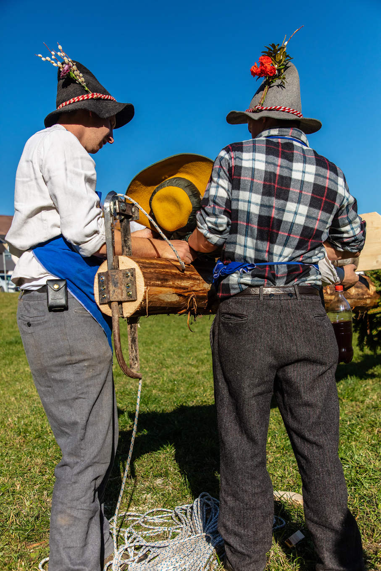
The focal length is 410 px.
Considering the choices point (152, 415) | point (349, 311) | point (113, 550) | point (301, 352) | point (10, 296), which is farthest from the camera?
point (10, 296)

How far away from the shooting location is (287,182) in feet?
6.57

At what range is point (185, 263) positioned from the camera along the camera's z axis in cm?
257

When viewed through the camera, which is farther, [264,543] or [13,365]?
[13,365]

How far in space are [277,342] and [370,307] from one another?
3.63 meters

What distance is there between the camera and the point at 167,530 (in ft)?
9.25

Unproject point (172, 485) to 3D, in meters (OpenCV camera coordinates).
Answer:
(-0.15, 1.66, 3.43)

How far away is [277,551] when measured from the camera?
2.55m

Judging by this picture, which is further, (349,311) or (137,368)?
(349,311)

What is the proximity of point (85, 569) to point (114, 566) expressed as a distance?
41cm

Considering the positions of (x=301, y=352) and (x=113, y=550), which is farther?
(x=113, y=550)

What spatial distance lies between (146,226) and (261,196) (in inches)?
43.8

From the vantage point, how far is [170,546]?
8.54 feet

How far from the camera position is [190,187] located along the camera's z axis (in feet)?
8.68

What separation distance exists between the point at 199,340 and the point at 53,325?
9.05 m

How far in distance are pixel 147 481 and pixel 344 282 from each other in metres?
2.52

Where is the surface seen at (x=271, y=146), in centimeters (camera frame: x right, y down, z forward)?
(40, -68, 201)

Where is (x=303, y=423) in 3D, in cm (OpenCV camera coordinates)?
(55, 67, 200)

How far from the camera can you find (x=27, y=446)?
424 cm

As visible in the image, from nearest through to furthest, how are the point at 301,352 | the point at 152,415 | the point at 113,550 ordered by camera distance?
the point at 301,352, the point at 113,550, the point at 152,415

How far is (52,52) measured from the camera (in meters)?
2.22

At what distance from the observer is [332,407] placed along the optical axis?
2.05 m

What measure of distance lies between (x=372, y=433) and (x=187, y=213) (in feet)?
10.4
